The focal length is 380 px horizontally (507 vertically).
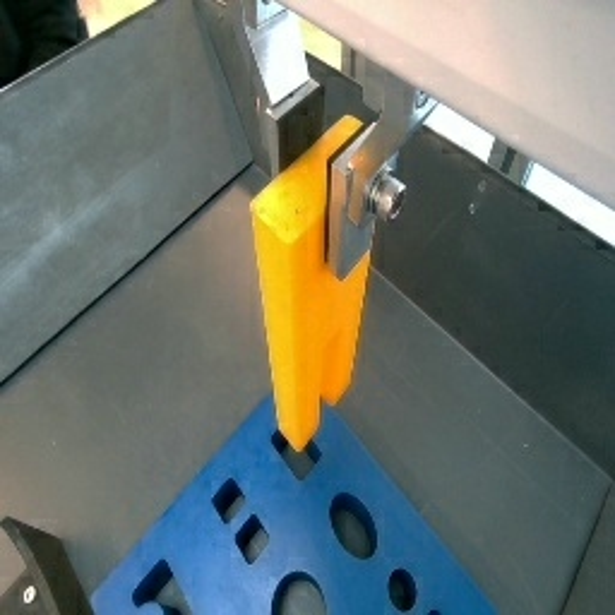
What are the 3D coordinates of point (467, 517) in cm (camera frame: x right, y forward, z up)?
(16.1, 35.9, -15.3)

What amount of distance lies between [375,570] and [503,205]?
0.891ft

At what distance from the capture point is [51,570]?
319 millimetres

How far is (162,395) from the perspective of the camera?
1.404 feet

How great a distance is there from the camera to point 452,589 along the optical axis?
0.29m

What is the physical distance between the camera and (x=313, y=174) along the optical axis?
5.25 inches

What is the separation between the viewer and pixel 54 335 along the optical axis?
462mm

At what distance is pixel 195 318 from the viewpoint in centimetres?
47.1

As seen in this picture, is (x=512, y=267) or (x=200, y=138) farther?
(x=200, y=138)

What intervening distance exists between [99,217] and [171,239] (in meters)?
0.09

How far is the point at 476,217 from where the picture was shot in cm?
37.5

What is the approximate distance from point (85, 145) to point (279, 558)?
440 millimetres

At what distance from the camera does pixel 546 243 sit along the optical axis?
33.7 cm

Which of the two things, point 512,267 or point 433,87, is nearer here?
point 433,87

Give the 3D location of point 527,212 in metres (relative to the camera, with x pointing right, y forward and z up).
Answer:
(0.207, 0.340, 0.065)

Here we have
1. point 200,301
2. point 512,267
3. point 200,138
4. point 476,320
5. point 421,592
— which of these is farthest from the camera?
point 200,138

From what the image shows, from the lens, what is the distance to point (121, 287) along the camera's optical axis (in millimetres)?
496

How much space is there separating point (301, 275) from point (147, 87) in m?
0.48

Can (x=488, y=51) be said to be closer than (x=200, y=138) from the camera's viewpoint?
Yes

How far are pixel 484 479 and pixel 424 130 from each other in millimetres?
272

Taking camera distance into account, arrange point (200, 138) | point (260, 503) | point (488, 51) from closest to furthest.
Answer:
point (488, 51) → point (260, 503) → point (200, 138)

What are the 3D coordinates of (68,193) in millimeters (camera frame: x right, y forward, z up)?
(-293, 469, 108)

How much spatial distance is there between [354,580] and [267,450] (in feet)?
0.36
